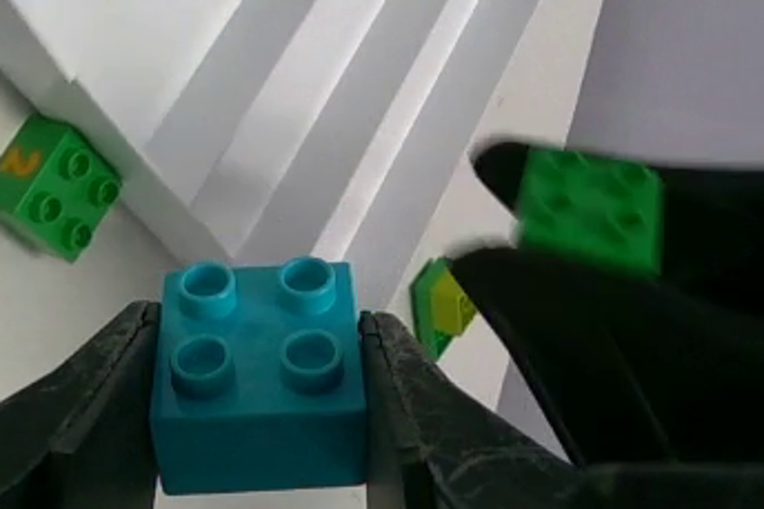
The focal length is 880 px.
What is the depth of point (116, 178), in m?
0.277
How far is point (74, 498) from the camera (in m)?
0.085
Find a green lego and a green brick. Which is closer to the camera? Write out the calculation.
Green lego: at (49, 190), depth ≈ 25.8 cm
Green brick: at (587, 205), depth ≈ 20.4 cm
Compare the depths: 20.4 < 25.8
Closer: green brick
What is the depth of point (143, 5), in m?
0.290
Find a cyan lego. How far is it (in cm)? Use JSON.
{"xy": [260, 401], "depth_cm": 12.3}
